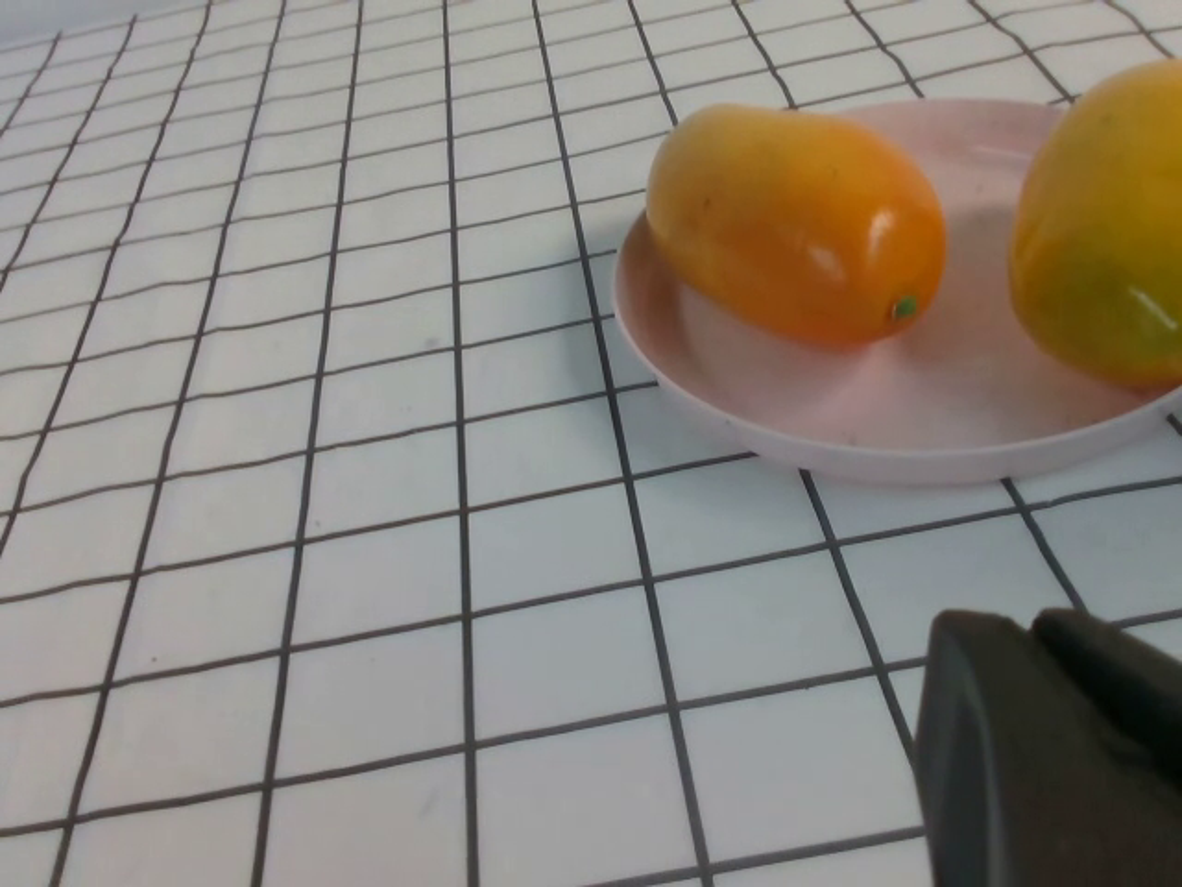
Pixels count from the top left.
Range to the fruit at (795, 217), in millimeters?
297 mm
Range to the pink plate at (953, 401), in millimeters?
305 mm
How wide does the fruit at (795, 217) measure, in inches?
2.4 in
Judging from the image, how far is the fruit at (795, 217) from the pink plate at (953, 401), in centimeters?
6.7 cm
